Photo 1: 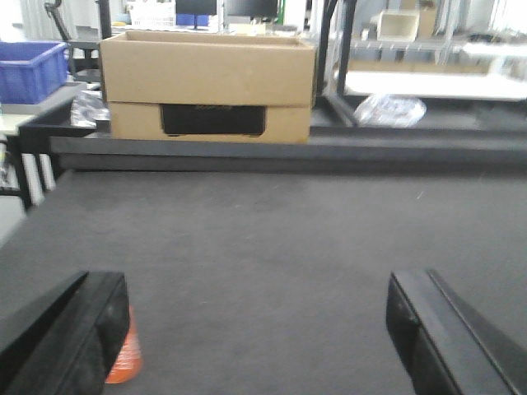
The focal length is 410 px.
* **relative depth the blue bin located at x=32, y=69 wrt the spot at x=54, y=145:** 506 mm
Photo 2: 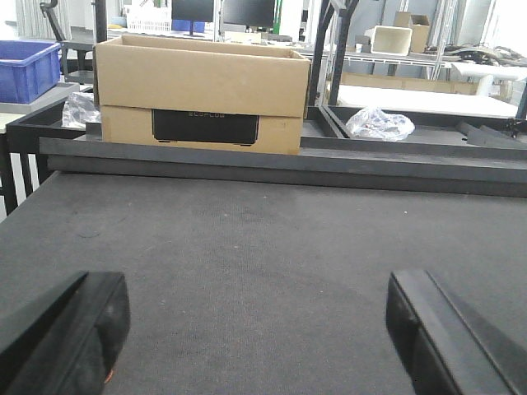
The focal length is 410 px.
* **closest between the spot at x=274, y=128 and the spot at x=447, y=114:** the spot at x=274, y=128
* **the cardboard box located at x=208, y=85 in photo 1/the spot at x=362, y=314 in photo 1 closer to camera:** the spot at x=362, y=314 in photo 1
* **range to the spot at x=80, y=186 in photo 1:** 874 mm
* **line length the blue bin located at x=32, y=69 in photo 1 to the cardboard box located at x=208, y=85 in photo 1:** 864 mm
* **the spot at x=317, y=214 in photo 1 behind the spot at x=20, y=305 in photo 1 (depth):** 248 mm
